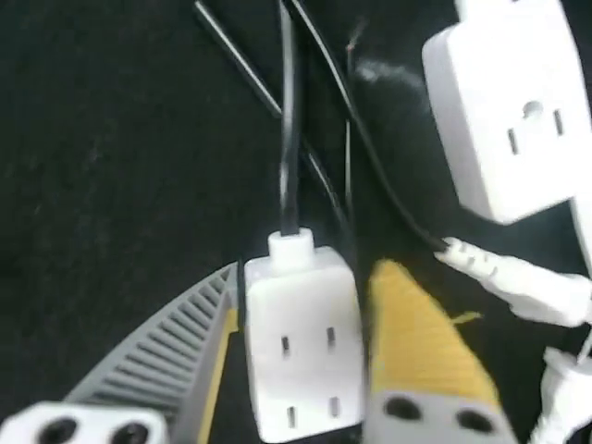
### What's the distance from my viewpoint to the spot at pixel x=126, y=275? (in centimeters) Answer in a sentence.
Looking through the camera, the spot at pixel x=126, y=275 is about 11.6 centimeters away.

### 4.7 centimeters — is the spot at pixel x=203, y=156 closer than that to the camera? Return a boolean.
false

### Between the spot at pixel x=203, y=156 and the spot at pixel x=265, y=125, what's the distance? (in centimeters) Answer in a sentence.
The spot at pixel x=203, y=156 and the spot at pixel x=265, y=125 are 1.8 centimeters apart.

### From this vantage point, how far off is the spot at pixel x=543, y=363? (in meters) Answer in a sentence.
In this image, the depth of the spot at pixel x=543, y=363 is roughly 0.140 meters.

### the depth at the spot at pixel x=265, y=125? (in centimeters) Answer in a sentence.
The range from the camera to the spot at pixel x=265, y=125 is 10.9 centimeters.

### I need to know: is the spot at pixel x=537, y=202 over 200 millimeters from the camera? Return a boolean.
false

